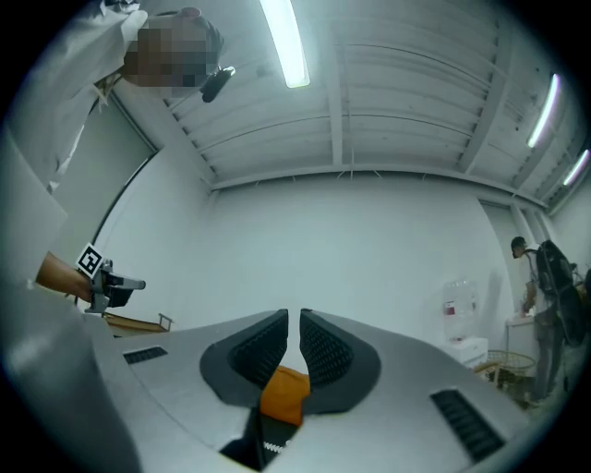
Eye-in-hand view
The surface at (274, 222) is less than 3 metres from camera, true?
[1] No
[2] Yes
[2]
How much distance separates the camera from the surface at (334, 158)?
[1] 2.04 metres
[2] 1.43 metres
[2]
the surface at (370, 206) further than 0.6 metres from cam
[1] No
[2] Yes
[2]
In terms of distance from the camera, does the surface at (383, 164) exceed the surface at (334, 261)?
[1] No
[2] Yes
[2]
